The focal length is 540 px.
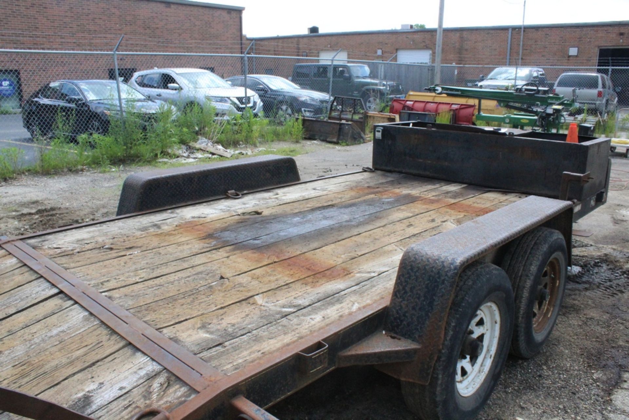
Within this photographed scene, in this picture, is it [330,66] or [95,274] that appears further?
[330,66]

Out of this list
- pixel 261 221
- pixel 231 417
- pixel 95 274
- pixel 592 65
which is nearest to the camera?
pixel 231 417

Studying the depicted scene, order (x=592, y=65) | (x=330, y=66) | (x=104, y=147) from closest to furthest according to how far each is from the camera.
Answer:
(x=104, y=147) < (x=330, y=66) < (x=592, y=65)

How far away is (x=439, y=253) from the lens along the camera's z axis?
7.48 feet

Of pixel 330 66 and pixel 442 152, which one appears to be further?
pixel 330 66

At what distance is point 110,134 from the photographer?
988 cm

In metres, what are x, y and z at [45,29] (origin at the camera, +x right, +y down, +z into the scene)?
(-11.18, -7.50, 22.36)

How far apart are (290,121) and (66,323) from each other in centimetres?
1114

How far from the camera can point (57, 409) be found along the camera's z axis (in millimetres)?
1508

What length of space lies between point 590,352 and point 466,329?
1578 millimetres

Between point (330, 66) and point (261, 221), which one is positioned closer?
point (261, 221)

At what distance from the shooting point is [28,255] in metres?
2.89

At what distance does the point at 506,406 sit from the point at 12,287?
8.40 ft

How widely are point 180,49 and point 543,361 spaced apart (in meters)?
26.6

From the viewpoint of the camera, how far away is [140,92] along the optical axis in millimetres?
11727

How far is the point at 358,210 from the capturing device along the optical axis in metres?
4.01

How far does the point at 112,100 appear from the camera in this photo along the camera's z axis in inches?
399

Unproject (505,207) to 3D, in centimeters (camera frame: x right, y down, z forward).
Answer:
(110, -2, 308)

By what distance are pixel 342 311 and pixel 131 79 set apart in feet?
45.4

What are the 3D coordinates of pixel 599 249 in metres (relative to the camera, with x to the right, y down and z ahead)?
(2.91, 0.41, 5.49)

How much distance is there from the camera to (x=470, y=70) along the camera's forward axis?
30.0 meters

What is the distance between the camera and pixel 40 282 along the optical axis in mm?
2574

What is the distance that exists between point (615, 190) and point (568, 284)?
174 inches
